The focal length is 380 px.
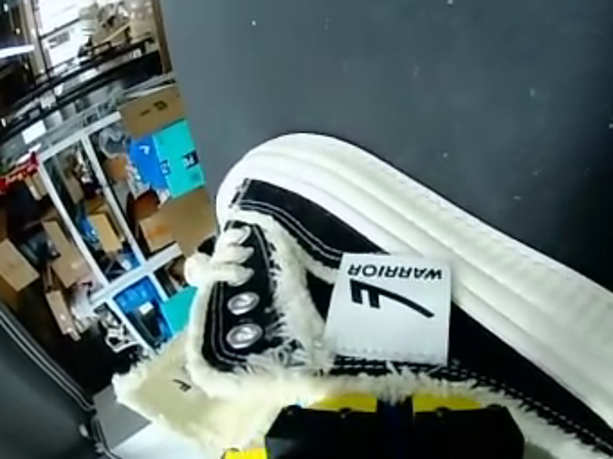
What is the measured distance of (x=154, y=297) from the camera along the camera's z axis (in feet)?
9.47

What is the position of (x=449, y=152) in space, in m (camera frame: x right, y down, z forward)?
(0.048, -0.027, 0.121)

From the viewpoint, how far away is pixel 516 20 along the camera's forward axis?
0.250ft

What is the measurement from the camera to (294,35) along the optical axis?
16.7 centimetres

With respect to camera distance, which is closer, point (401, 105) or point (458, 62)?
point (458, 62)

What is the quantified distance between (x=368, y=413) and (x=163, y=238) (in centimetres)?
291.0

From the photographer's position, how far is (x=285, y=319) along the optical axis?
11.0 centimetres

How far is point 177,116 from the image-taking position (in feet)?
4.37

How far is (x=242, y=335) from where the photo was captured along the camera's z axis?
10.8 centimetres

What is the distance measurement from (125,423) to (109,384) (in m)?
0.53

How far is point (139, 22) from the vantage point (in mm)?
3447

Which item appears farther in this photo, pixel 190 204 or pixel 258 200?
pixel 190 204

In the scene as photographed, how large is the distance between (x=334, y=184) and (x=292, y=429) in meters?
0.10

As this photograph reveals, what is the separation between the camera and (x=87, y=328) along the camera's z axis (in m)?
3.03

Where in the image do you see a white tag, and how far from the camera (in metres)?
(383, 306), 0.106 metres

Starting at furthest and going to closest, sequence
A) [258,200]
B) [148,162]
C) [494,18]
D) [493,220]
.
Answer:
1. [148,162]
2. [258,200]
3. [493,220]
4. [494,18]

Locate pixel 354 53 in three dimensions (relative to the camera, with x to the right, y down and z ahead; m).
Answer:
(0.016, -0.070, 0.138)

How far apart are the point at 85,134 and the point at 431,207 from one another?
2.50 meters
